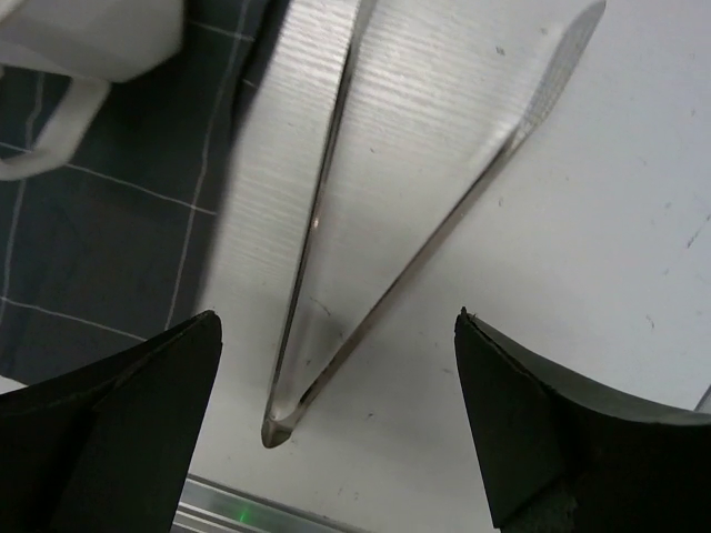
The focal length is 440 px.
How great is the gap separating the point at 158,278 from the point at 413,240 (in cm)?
14.4

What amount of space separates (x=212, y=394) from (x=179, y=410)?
0.531 feet

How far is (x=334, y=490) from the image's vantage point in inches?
11.16

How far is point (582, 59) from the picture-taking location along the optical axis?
0.211m

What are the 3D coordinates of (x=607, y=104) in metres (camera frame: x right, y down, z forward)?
(0.126, -0.085, 0.216)

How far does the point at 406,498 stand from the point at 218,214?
0.702ft

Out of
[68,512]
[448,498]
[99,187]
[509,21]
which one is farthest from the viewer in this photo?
[448,498]

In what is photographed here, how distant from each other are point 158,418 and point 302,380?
0.163m

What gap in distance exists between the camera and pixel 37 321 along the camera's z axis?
0.252 m

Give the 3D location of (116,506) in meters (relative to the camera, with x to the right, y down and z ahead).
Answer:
(-0.047, 0.046, 0.085)

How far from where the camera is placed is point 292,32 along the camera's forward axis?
211 mm

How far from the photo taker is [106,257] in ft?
0.789

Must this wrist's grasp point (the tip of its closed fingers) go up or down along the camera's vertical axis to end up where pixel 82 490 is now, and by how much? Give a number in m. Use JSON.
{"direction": "down", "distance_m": 0.021}

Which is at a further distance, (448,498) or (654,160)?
(448,498)

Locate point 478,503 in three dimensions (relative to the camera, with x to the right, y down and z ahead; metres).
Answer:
(0.080, 0.151, 0.282)

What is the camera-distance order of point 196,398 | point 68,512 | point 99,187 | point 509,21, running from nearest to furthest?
point 68,512, point 196,398, point 509,21, point 99,187

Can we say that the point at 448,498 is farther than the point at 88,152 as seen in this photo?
Yes

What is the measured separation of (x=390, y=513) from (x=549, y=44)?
0.291 m

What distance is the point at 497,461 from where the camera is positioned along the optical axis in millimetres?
107

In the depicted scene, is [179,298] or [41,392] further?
[179,298]

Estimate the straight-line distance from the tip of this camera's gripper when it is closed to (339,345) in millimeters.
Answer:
109

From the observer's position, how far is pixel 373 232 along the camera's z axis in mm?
237

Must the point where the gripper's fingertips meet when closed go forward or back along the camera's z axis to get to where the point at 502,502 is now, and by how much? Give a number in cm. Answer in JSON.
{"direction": "back", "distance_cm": 4.7}

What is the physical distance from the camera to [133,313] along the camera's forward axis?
24.9 centimetres

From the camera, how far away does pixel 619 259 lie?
236mm

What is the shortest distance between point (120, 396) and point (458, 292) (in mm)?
190

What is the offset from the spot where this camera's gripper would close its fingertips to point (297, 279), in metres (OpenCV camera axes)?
(-0.027, -0.013, 0.095)
